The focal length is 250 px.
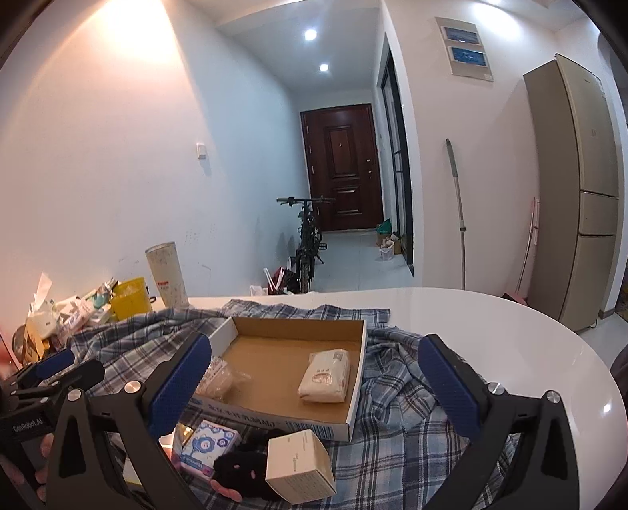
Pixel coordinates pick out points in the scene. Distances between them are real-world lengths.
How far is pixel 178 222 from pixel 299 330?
3.340ft

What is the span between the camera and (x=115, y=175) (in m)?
0.696

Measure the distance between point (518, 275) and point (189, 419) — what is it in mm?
1979

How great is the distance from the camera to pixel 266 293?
5.834ft

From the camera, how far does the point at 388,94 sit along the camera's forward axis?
92.63 inches

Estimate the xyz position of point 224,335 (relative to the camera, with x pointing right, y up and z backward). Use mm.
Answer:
(-155, -137, -388)

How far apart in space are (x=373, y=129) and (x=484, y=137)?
111.46 inches

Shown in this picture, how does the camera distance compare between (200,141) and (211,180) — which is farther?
(211,180)

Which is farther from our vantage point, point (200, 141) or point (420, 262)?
point (420, 262)

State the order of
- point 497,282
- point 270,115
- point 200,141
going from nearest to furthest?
point 200,141
point 497,282
point 270,115

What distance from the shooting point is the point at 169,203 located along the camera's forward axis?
103.9 cm

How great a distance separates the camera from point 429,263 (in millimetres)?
1456

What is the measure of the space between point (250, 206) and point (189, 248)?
841 millimetres

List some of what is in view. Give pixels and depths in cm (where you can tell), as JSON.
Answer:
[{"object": "small white carton", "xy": [299, 473], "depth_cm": 12.8}, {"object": "white packet", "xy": [325, 375], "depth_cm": 26.9}, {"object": "black soft toy", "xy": [243, 471]}]

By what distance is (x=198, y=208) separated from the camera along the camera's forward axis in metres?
1.275

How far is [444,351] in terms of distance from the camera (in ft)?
0.272

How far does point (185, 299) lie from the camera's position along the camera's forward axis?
22.17 inches

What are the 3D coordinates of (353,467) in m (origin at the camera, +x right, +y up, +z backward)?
(0.039, -0.203, -0.168)
